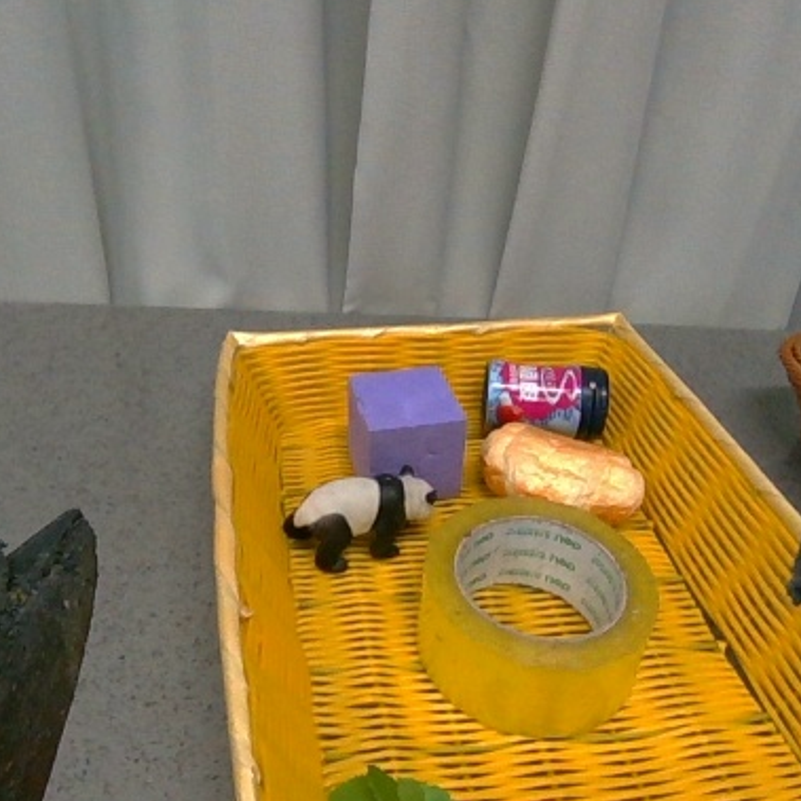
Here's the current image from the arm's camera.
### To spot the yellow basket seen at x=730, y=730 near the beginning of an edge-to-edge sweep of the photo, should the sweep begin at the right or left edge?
right

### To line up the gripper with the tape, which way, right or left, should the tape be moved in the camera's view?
left

